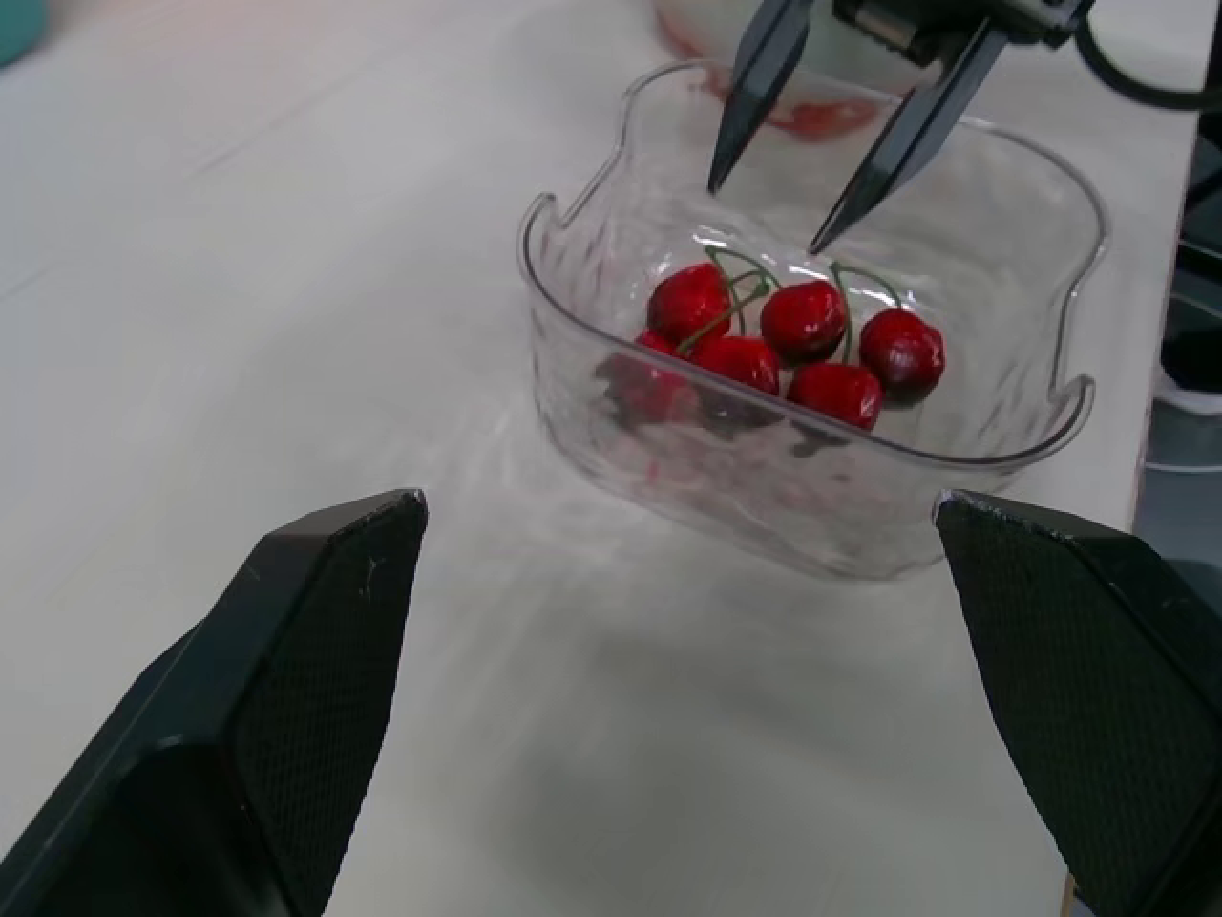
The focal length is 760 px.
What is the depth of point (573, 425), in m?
0.24
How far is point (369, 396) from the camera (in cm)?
24.9
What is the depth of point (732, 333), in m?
0.27
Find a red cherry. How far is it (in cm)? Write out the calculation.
Position in the image: (804, 319)
Endpoints: (763, 330), (847, 313)
Apparent size = sqrt((847 - 763)**2 + (330 - 313)**2) = 86 px
Physical size ~ 2.9 cm
Depth = focal length * physical size / apparent size = 760 * 2.9 / 86 = 25.6 cm
